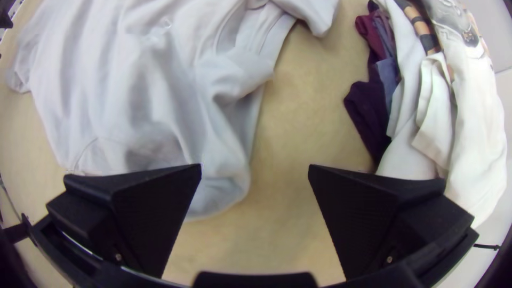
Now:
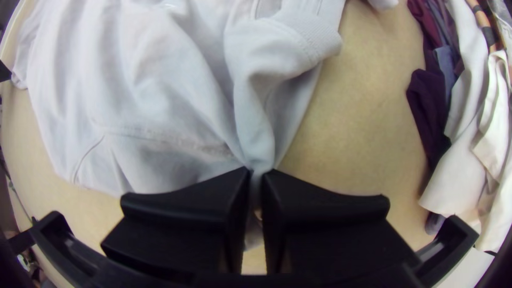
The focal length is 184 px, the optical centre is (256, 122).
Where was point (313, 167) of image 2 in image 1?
[256, 160]
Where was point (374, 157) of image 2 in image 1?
[311, 154]
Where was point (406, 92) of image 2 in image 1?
[343, 101]
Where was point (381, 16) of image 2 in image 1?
[323, 39]
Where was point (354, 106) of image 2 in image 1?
[291, 114]
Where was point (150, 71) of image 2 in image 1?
[139, 87]
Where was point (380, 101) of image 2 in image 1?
[316, 109]
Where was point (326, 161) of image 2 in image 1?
[267, 156]
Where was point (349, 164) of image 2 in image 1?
[287, 158]
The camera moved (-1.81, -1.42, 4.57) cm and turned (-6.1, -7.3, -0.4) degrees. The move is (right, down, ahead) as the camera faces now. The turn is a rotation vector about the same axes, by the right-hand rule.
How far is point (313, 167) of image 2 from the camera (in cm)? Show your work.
In image 1: (256, 160)
Lens distortion: small
With the camera's turn undone = (256, 160) rotated by (6.1, 7.3, 0.4) degrees = (279, 140)
Shift in x = 279 − 313 = -34 px
Pixels from centre = 279 − 256 = 23 px
Depth = (focal length × move right − pixels from centre × move ahead) ÷ shift = (184 × (-1.81) − 23 × 4.57) ÷ (-34) = (-333.04 − 105.11) ÷ (-34) = -438.15 ÷ (-34) = 12.9 cm
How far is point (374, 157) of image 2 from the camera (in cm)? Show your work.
In image 1: (311, 154)
Lens distortion: too large to triangulate
Estimated depth ≈ 12.6 cm
